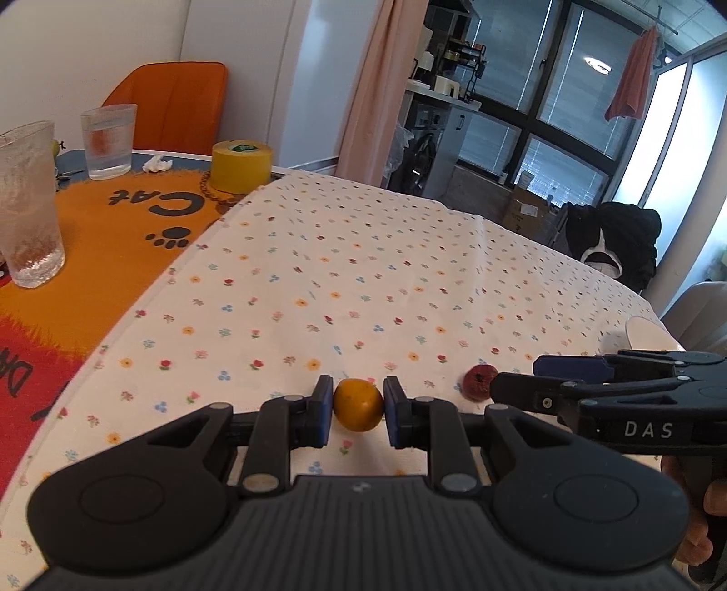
Range to the orange mat @ (x=113, y=236)? I need it in centimetres. Leave out the unit.
25.8
Please give distance of the small orange fruit @ (x=358, y=404) from the yellow tape roll @ (x=241, y=166). I need it in centimetres. Leave out the unit.
33.7
Of the small orange fruit @ (x=358, y=404) and the yellow tape roll @ (x=241, y=166), which sits deeper in the scene?
yellow tape roll
Tell me how far into the scene the spot at pixel (x=432, y=105) sits, measured from the camera. I need it in centimetres. Leave out the unit.
153.1
How far away does the spot at pixel (x=297, y=33) sit from the point where this was shot? I need it in centimetres. Leave out the unit.
63.7
Calculate the distance from the spot at pixel (x=315, y=42) to the spot at pixel (x=365, y=347). I need it in centimetres. Leave out the unit.
86.2
What's the distance to the spot at pixel (x=435, y=217) from the camera position? I need it in centimetres. Leave out the unit.
45.6
